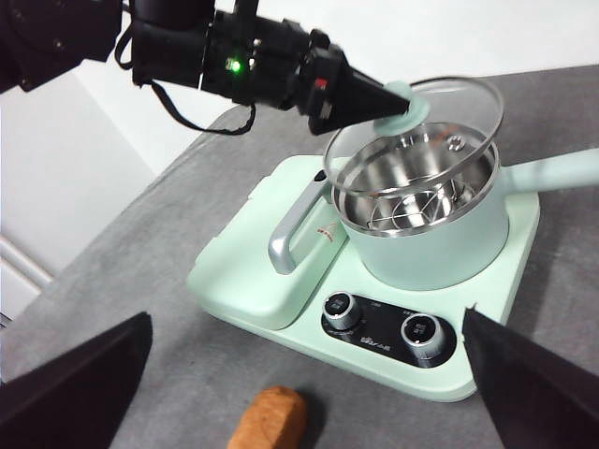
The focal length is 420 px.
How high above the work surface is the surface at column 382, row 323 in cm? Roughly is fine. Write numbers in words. Six centimetres.
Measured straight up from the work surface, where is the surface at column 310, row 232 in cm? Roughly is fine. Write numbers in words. Ten centimetres.
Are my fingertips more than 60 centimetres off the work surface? No.
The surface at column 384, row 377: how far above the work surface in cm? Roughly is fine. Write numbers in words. Five centimetres.
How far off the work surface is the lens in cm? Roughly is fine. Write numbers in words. Thirty-nine centimetres.
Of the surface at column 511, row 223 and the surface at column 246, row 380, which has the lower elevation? The surface at column 246, row 380.
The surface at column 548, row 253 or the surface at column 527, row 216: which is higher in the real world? The surface at column 527, row 216.
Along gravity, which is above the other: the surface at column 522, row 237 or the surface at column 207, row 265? The surface at column 207, row 265.
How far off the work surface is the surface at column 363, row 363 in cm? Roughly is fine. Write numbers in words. Five centimetres.
